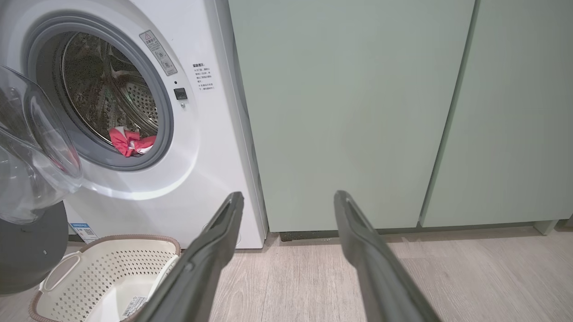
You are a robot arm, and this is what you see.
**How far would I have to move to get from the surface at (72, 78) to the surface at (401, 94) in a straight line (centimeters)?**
83.0 centimeters

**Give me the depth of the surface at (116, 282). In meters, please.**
0.630 meters

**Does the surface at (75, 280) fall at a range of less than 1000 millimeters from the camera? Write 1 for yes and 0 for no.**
1

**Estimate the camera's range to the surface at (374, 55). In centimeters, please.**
43.2 centimeters

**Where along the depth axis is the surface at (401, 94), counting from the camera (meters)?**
0.463 meters

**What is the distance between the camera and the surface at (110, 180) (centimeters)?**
60.9 centimeters

